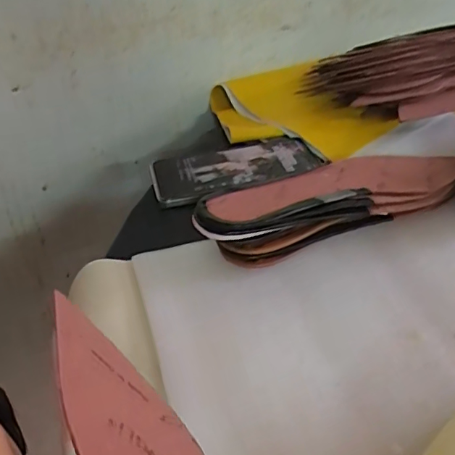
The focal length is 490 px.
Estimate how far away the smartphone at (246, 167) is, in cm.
49.2
